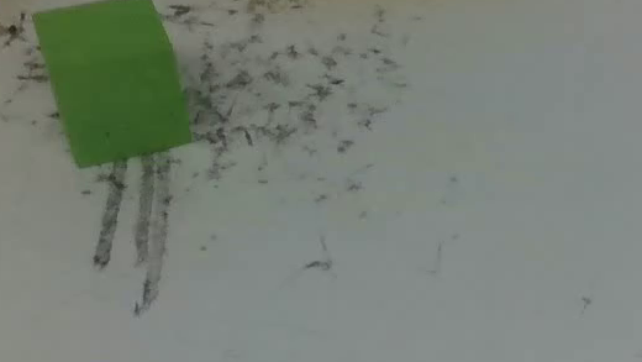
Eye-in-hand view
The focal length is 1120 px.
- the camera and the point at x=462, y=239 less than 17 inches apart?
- Yes.
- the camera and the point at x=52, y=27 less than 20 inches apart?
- Yes.
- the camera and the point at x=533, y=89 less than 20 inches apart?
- Yes.
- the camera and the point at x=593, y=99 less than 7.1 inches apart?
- No.
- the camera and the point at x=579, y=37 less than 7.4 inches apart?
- No.
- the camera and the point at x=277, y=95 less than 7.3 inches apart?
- No.
